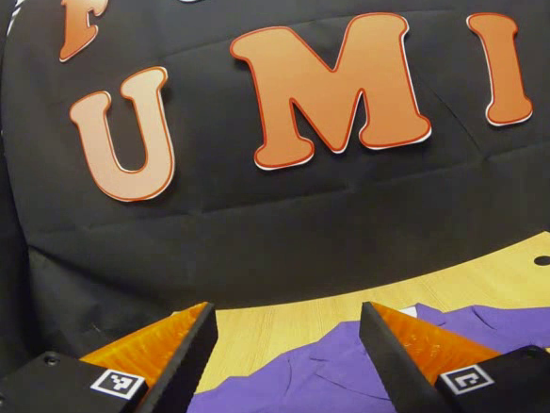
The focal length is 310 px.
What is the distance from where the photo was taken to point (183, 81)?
0.524m

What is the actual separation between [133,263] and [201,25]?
0.648 m

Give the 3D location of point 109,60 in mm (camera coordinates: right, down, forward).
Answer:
(-376, -356, 524)

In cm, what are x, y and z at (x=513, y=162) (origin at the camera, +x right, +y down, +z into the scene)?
(48.2, -8.5, 46.3)

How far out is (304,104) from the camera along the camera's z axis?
505 mm

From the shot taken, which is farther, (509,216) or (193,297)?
(193,297)

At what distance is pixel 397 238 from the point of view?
0.583 m

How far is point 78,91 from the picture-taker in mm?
563

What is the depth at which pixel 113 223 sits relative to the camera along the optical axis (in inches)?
26.32

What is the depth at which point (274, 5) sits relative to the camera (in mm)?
441

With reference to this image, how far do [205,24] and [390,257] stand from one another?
2.179 feet

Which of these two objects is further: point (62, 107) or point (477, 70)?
point (62, 107)

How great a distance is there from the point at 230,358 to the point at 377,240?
1.313 ft

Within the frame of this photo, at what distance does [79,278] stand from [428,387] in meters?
0.940

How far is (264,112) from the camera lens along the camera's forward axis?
52.2cm

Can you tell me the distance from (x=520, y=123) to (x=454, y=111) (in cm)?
16.3

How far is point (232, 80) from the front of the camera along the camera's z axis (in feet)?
1.677

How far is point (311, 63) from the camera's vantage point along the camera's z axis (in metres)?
0.476

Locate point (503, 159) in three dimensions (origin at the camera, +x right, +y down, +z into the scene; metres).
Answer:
(0.452, -0.091, 0.465)

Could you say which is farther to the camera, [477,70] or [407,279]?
[407,279]

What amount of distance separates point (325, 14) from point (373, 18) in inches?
3.52
